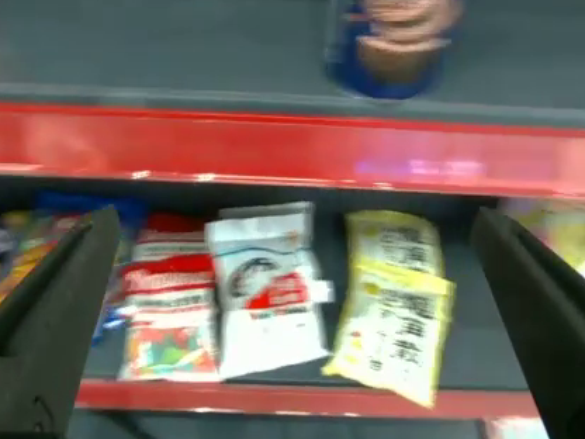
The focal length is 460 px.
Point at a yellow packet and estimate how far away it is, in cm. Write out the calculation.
Location: (395, 314)
Endpoints: (341, 313), (442, 345)
Size in pixels = √((442 − 341)² + (345 − 313)²) = 106 px
Physical size ≈ 13.5 cm
Depth = focal length × physical size / size in pixels = 460 × 13.5 / 106 = 58.6 cm
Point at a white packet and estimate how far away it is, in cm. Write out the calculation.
Location: (274, 338)
Endpoints: (261, 216), (275, 367)
Size in pixels = √((275 − 261)² + (367 − 216)²) = 152 px
Physical size ≈ 21.0 cm
Depth = focal length × physical size / size in pixels = 460 × 21.0 / 152 = 63.6 cm
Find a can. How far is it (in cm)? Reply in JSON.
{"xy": [393, 20], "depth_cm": 22.4}
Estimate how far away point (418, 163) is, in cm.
26.2
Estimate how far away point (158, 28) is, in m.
0.31
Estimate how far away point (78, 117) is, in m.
0.25
